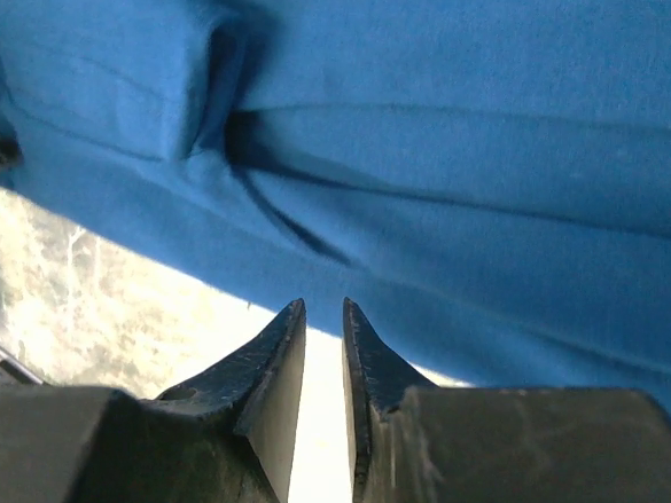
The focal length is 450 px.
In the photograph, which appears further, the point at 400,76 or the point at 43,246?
the point at 43,246

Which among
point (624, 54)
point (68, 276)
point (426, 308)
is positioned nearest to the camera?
point (624, 54)

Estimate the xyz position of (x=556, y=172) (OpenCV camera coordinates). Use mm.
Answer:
(66, -23, 133)

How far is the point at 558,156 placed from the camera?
0.428 feet

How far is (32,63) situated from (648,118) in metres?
0.257

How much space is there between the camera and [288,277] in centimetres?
19.1

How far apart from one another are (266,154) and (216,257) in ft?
0.176

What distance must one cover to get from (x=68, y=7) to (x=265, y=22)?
92 millimetres

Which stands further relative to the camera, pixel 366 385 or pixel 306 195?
pixel 306 195

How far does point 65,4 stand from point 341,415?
0.743ft

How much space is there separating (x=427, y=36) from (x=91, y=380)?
0.407 m

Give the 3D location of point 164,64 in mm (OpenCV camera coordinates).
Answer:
(-60, -65, 157)

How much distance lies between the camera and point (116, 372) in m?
0.366

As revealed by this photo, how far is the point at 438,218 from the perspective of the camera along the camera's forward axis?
157 mm

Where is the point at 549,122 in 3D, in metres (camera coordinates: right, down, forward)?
(0.061, -0.037, 0.128)

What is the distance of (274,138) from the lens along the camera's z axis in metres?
0.179

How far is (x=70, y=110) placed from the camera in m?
0.213

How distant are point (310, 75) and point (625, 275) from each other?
4.76 inches

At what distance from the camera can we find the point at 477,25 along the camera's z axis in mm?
127

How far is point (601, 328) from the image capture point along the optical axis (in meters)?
0.139

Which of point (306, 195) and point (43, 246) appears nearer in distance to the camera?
point (306, 195)

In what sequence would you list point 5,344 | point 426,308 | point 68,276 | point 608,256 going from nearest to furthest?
point 608,256 < point 426,308 < point 68,276 < point 5,344

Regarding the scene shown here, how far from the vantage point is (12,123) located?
0.855ft
